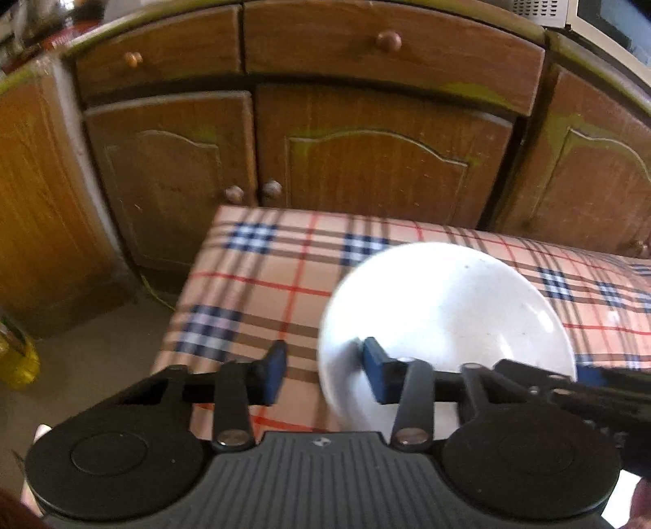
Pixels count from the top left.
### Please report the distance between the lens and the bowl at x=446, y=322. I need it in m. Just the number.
0.190

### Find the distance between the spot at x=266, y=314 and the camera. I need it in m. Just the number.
0.206

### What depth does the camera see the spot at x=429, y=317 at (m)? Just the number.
0.191

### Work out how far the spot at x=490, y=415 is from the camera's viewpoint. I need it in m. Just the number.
0.062

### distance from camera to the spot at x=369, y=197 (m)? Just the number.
0.449

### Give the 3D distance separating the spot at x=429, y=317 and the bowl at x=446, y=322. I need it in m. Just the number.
0.012

